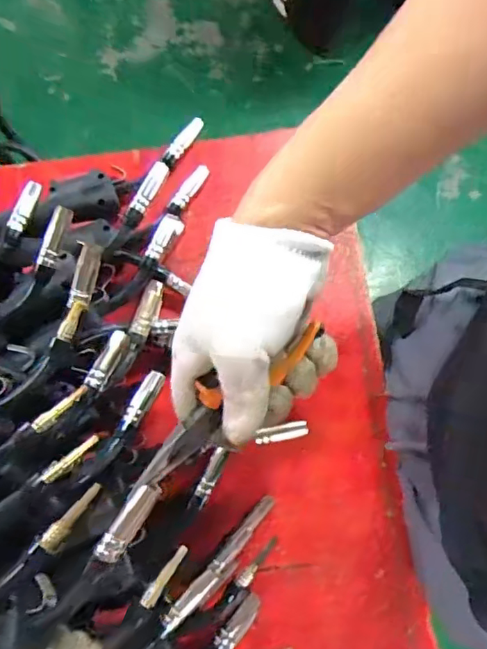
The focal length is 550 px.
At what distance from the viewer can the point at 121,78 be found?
1.522 m

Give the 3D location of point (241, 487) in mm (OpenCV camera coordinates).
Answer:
(-2, 161, 536)

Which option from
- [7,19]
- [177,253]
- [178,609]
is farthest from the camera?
[7,19]

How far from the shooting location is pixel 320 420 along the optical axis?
55.4cm

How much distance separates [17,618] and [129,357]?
0.685 feet

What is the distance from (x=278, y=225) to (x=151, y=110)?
4.514 ft

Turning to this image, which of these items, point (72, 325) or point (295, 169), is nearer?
point (295, 169)

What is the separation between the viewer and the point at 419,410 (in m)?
0.464

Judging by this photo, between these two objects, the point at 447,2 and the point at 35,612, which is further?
the point at 35,612

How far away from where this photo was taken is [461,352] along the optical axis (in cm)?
42.7

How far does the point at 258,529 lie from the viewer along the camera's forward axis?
20.51 inches

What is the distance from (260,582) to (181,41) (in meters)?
1.350

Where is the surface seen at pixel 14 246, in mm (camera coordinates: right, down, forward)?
(-220, -75, 528)

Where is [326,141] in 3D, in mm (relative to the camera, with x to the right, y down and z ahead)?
(44, -96, 287)

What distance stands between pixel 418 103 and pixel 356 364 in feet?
1.063

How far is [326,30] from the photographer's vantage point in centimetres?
165.5

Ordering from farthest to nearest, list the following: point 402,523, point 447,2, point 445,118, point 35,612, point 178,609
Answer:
1. point 402,523
2. point 178,609
3. point 35,612
4. point 445,118
5. point 447,2

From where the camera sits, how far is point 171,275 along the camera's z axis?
1.829 ft

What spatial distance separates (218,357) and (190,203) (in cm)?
33.2

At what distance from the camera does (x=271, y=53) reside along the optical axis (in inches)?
56.39

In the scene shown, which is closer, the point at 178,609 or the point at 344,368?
the point at 178,609

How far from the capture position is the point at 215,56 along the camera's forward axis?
1.458 m

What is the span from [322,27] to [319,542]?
159.6 centimetres
